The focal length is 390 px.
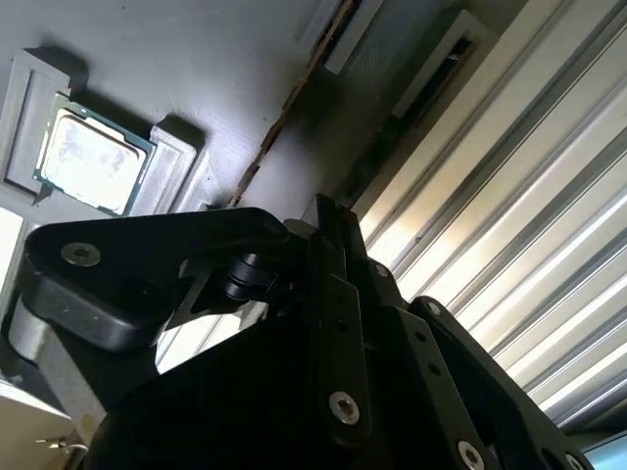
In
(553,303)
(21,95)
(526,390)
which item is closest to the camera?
(21,95)

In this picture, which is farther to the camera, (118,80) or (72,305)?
(118,80)

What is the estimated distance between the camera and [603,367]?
0.730 ft

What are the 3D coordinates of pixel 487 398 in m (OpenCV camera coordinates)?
(0.039, 0.036, 0.086)

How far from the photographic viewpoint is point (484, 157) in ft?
0.534

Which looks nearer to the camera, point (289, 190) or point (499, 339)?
point (289, 190)

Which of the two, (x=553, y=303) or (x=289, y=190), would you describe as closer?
(x=289, y=190)

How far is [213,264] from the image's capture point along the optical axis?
0.096 m

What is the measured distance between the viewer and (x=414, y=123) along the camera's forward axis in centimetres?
15.2

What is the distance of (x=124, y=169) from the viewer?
0.473 feet

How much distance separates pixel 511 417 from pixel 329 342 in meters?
0.042

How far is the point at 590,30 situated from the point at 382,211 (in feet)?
0.332

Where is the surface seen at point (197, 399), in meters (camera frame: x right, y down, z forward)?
(-0.019, 0.027, 0.063)

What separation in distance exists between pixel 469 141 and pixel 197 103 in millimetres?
110

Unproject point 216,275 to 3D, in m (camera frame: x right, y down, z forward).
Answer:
(-0.026, 0.011, 0.106)

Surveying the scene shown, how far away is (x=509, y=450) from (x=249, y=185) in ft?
0.407

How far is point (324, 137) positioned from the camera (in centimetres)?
15.2

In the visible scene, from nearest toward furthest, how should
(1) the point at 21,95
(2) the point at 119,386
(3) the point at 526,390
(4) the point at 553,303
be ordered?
(2) the point at 119,386 < (1) the point at 21,95 < (4) the point at 553,303 < (3) the point at 526,390

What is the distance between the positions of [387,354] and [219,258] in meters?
0.046

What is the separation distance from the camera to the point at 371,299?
10.1 cm

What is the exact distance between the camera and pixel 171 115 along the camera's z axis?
0.478ft

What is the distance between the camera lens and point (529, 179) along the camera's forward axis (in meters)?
0.168
